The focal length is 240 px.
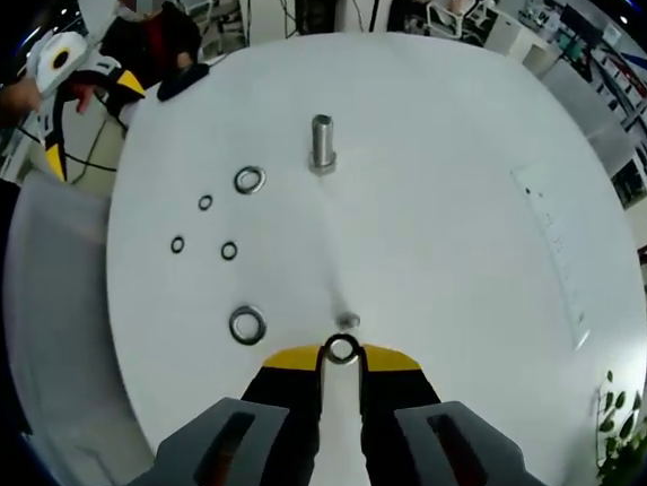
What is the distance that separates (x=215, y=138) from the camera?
269 millimetres

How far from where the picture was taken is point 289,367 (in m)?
0.082

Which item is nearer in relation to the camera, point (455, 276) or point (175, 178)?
point (455, 276)

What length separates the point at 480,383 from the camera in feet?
0.571

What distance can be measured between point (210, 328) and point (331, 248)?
137 millimetres

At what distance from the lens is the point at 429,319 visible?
0.653 feet

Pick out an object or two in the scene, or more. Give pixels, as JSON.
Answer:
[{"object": "small washer", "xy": [342, 350]}]

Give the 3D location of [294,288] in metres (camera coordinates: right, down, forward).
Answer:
(-0.026, 0.040, 0.209)

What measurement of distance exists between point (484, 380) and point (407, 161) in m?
0.260

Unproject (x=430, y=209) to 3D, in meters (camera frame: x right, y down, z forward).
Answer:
(0.114, -0.036, 0.236)

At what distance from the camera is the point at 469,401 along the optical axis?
0.168m

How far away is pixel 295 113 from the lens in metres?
0.282

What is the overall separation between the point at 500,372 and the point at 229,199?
34.8 cm

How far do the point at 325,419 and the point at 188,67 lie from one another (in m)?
0.556

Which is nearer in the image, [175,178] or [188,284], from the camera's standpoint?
[188,284]

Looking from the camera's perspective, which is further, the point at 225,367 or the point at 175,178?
the point at 175,178

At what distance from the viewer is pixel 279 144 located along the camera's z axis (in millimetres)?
263

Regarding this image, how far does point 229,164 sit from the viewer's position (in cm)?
25.4
